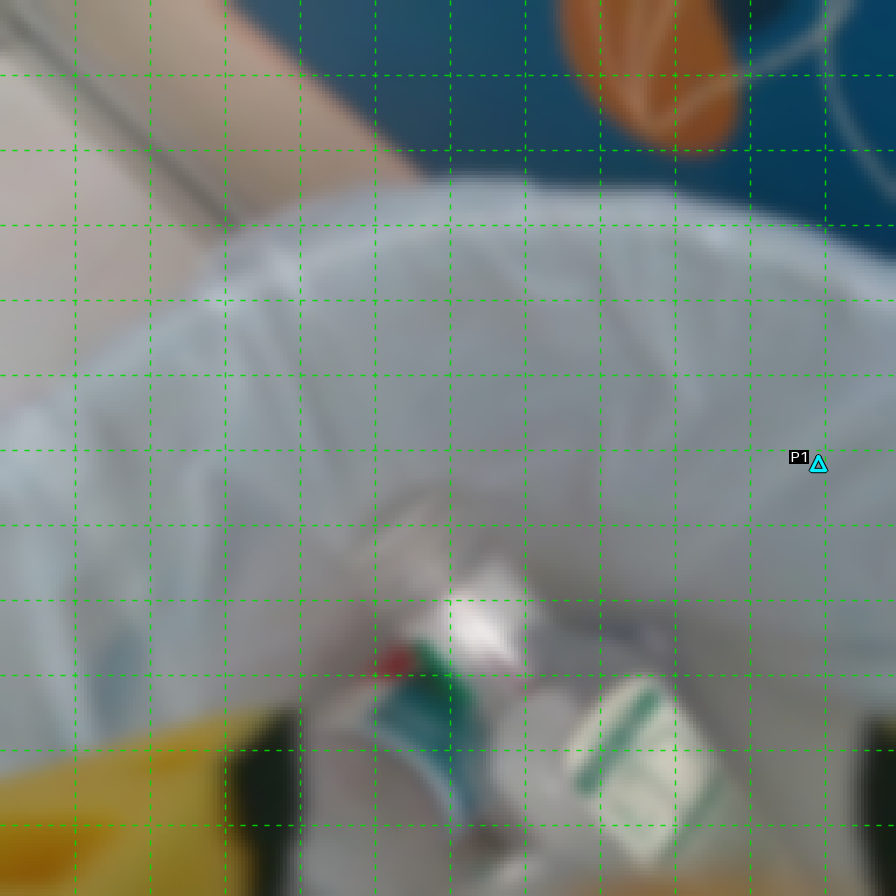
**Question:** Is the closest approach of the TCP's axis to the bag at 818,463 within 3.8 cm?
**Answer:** nope

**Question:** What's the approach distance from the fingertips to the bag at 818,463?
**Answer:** 14.9 cm

